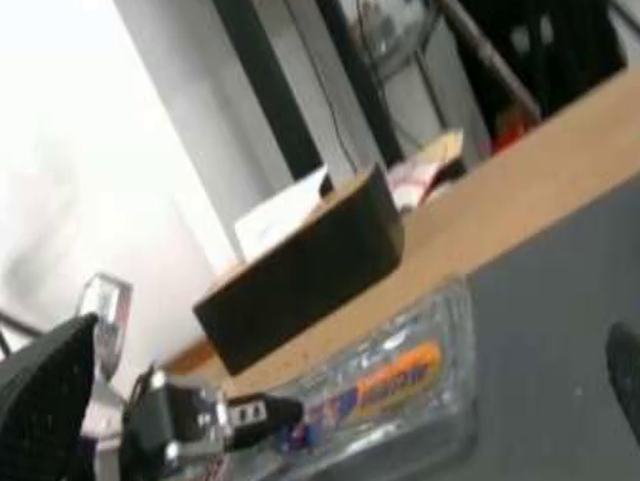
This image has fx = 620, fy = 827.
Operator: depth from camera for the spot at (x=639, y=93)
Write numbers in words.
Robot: sixty-two centimetres
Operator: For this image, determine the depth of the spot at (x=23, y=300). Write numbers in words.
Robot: ninety-five centimetres
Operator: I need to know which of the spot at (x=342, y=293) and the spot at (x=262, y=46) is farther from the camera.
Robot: the spot at (x=262, y=46)
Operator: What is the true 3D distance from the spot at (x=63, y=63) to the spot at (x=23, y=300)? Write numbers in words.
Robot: thirty centimetres
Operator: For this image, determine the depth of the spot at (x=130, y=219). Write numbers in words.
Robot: eighty-seven centimetres
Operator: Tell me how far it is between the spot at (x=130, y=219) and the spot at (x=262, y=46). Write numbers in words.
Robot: twenty-seven centimetres
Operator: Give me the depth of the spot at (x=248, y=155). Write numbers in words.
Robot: ninety-six centimetres
